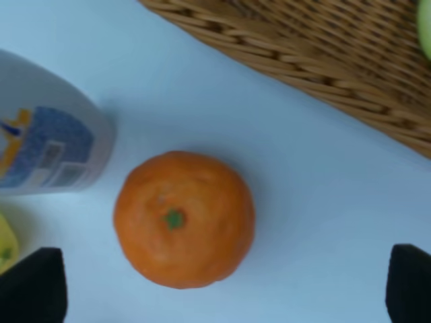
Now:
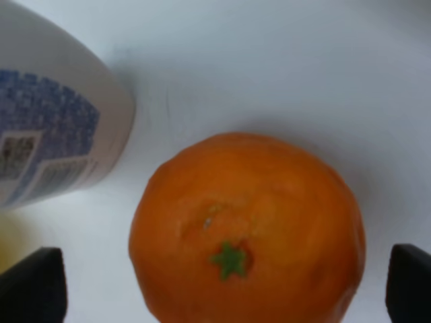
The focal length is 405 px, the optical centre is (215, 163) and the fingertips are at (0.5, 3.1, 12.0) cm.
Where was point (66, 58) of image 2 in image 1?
[78, 104]
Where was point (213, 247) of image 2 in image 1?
[164, 212]
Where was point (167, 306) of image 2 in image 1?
[136, 249]
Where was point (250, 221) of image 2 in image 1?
[185, 197]
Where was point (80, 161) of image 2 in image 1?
[82, 167]
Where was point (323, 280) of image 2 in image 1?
[226, 229]
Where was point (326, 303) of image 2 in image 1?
[228, 242]
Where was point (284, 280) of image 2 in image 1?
[204, 229]
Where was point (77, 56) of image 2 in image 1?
[83, 103]
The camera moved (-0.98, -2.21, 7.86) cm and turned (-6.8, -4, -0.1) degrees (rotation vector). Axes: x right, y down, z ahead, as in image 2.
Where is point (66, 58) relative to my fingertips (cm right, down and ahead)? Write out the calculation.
Match in image 1: (78, 104)
Lens distortion: small
Without the rotation = (78, 104) rotated by (6.8, 4, 0.1) degrees = (106, 55)
Disparity in x = 106 - 66 = 40 px
Pixels from centre = 106 - 215 = -109 px
Depth = (focal length * move right - pixels from centre * move ahead) / disparity = (405 * (-0.98) - (-109) * 7.86) / 40 = (-396.9 - (-856.74)) / 40 = 459.84 / 40 = 11.5 cm
Right of the camera = (x - centre x) * depth / focal length = (66 - 215) * 11.5 / 405 = -4.2 cm
Down from the camera = (y - centre y) * depth / focal length = (58 - 163) * 11.5 / 405 = -3.0 cm
From the fingertips = (right, down, depth) - fingertips = (-4.2, -3.0, 11.5) - (0.5, 3.1, 12.0) = (-4.7, -6.1, -0.5) cm
Would closing now pinch that exact spot? no
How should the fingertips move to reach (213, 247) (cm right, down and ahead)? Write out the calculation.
Match in image 1: (164, 212)
Lens distortion: small
Without the rotation = (164, 212) rotated by (6.8, 4, 0.1) degrees = (193, 163)
Disparity in y = 163 - 247 = -84 px
Pixels from centre = 163 - 163 = 0 px
Depth = (focal length * move down - pixels from centre * move ahead) / disparity = (405 * (-2.21) - 0 * 7.86) / (-84) = (-895.05 - 0) / (-84) = -895.05 / (-84) = 10.7 cm
Right of the camera = (x - centre x) * depth / focal length = (213 - 215) * 10.7 / 405 = -0.1 cm
Down from the camera = (y - centre y) * depth / focal length = (247 - 163) * 10.7 / 405 = 2.2 cm
From the fingertips = (right, down, depth) - fingertips = (-0.1, 2.2, 10.7) - (0.5, 3.1, 12.0) = (-0.6, -0.9, -1.3) cm
Would closing now pinch that exact spot? maybe
